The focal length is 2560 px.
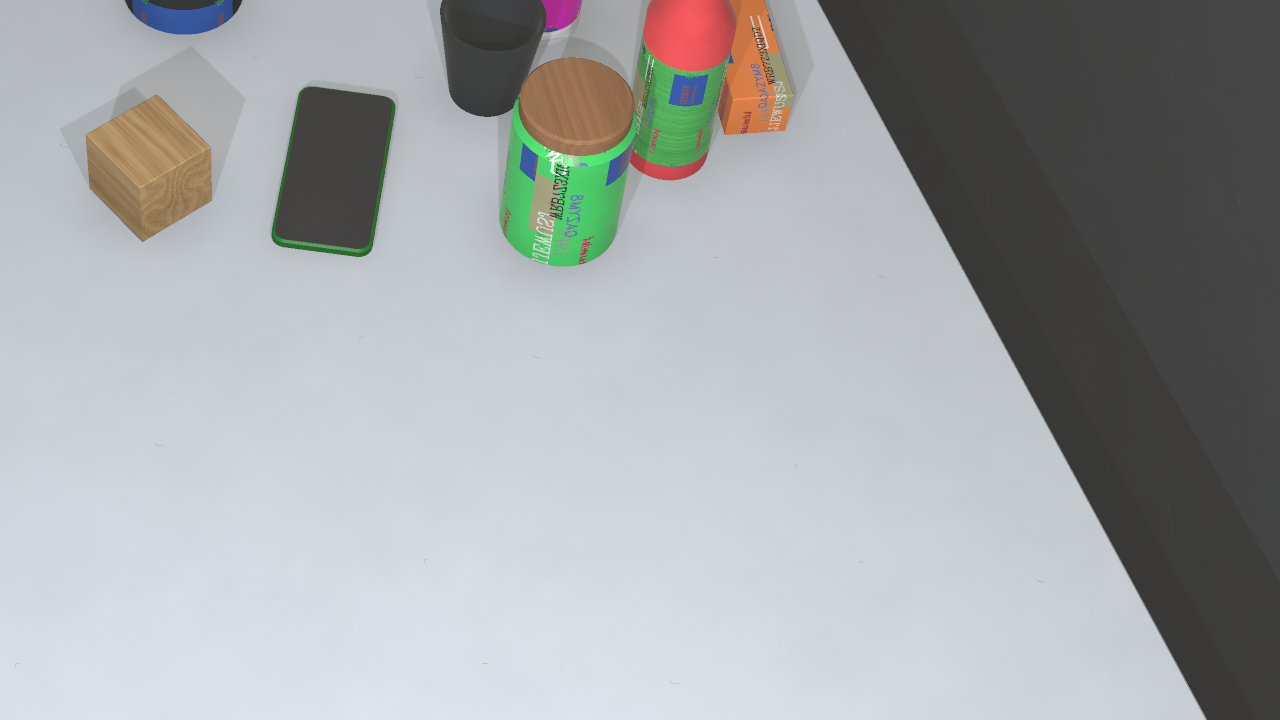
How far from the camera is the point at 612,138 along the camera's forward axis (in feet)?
5.40

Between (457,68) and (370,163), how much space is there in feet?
0.29

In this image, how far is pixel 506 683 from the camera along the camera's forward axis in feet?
5.10

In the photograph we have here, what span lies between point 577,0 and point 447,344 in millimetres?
300

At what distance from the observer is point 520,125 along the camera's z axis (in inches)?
65.44

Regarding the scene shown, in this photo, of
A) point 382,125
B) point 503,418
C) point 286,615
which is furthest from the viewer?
point 382,125

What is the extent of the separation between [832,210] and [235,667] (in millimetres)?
546

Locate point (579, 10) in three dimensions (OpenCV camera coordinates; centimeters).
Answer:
(-4.4, -25.4, 186.0)

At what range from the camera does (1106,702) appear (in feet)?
5.25

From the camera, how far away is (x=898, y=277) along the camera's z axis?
1.78 meters

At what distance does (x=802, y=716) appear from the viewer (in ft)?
5.14

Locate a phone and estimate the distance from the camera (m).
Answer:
(334,172), 1.757 m

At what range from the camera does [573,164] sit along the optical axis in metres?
1.65

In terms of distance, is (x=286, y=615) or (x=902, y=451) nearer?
(x=286, y=615)

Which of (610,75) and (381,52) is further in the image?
(381,52)

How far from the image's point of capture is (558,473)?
5.403 feet

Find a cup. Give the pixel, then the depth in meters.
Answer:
(489,51), 1.746 meters

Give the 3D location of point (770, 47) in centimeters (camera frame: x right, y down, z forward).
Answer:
(9.3, -22.4, 183.4)

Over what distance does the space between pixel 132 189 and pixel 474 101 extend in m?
0.26
